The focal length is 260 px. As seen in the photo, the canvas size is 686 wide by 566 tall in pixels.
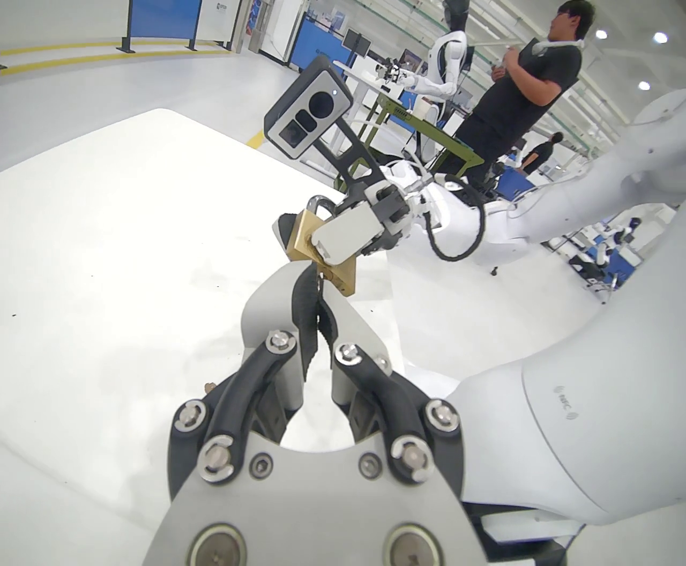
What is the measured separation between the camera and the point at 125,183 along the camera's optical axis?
14.34 inches

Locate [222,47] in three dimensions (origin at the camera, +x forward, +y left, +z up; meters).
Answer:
(3.885, 1.642, 3.851)

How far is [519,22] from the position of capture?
378.8 cm

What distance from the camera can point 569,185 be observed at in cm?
36.8

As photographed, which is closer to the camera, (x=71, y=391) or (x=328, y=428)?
(x=71, y=391)

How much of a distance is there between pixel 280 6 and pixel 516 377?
6.141 meters

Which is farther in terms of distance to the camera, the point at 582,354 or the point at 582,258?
the point at 582,258

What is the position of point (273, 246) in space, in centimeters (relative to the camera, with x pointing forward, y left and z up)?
(41.8, 8.4, 6.4)

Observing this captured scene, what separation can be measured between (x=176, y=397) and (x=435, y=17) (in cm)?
658.4

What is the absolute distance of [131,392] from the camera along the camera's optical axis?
0.212 meters

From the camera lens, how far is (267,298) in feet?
0.333

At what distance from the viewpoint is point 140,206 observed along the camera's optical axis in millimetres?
348

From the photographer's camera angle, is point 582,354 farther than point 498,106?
No

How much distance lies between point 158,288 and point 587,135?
657.6 centimetres

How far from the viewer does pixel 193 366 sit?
0.249 meters

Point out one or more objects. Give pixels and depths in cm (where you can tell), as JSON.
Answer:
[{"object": "padlock", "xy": [299, 237], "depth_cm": 12.6}, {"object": "key", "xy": [321, 274]}]

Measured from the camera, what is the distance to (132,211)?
337 millimetres

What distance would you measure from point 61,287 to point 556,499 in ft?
1.872
